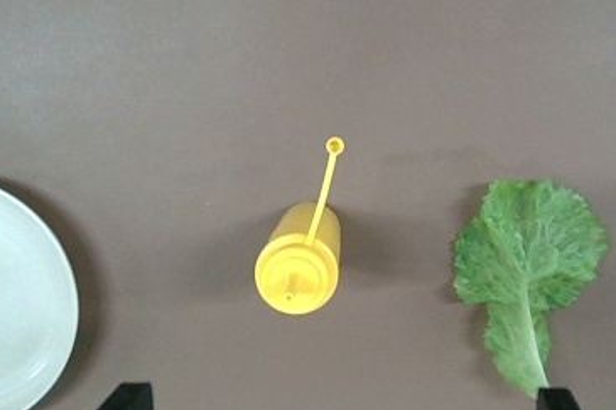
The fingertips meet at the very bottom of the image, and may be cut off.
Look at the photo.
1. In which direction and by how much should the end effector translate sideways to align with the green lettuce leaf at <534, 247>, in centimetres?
My estimate is 12.2 cm right.
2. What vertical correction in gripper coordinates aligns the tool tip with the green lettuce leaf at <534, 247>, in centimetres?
Move 4.3 cm down.
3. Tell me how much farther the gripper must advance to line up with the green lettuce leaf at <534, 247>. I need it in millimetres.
Approx. 338 mm.
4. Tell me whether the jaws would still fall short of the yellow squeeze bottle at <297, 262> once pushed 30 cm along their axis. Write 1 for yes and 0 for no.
0
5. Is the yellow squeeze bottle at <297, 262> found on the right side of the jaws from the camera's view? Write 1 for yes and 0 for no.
0
